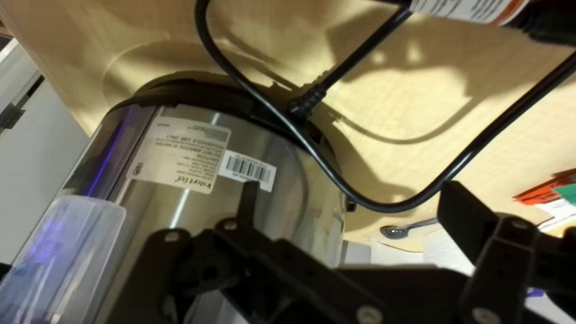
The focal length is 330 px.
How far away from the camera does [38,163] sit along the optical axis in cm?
161.1

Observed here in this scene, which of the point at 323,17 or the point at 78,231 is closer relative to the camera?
the point at 78,231

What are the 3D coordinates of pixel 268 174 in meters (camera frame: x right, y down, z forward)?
(-0.016, 0.009, 0.243)

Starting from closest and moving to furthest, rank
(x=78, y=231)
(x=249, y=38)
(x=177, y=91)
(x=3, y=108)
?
(x=78, y=231), (x=249, y=38), (x=177, y=91), (x=3, y=108)

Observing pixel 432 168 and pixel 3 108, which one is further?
pixel 3 108

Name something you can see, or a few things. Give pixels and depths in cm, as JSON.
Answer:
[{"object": "cooker", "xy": [180, 216], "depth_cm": 21.0}, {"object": "dark spoon", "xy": [395, 231], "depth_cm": 47.6}]

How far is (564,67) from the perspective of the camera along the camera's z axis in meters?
0.167

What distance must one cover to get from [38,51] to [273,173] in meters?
0.260

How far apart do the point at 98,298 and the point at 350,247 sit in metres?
0.453

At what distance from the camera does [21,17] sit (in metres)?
0.276

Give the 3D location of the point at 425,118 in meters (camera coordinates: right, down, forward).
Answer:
(0.112, -0.037, 0.275)

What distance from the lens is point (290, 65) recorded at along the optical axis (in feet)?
0.846

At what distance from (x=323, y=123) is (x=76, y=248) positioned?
0.704 ft

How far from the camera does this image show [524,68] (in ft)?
0.707

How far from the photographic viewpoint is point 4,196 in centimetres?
149.9

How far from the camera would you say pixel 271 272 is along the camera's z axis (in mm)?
86

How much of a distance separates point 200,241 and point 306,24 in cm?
16.8

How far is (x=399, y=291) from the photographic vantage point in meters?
0.087
